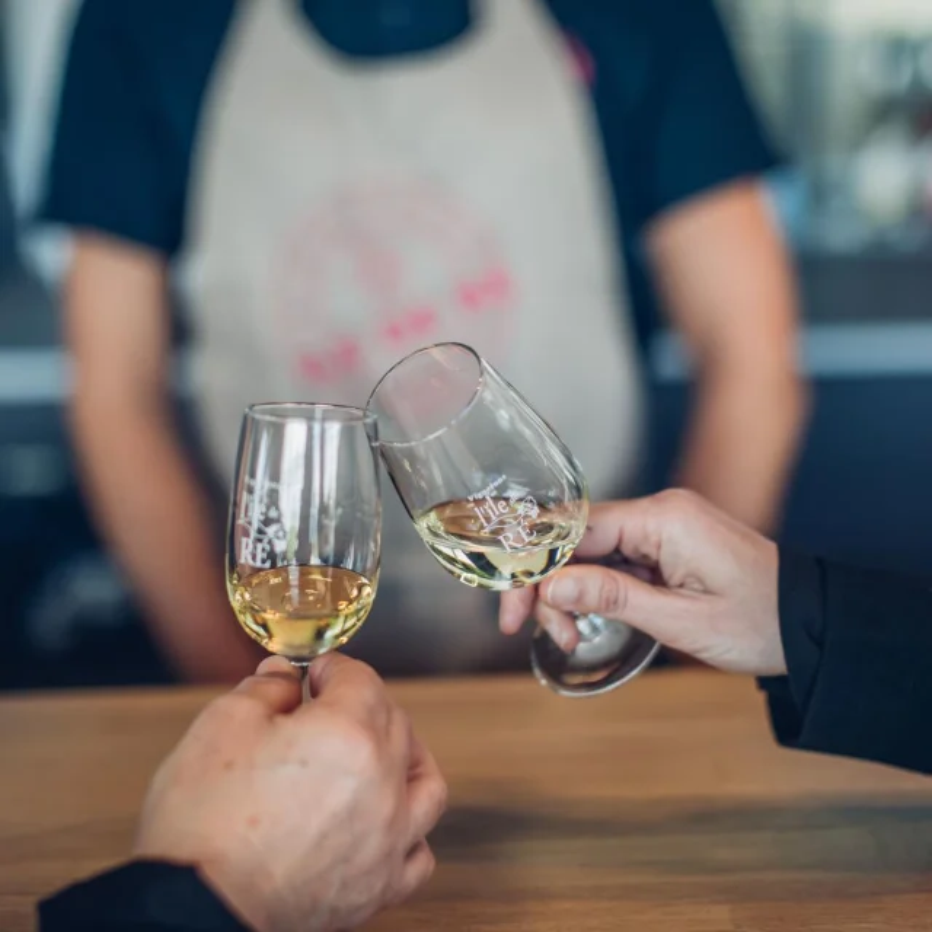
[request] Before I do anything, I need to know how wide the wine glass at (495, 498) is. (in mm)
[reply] 63
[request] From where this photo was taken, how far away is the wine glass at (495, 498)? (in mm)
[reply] 695
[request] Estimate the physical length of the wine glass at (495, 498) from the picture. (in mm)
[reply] 145
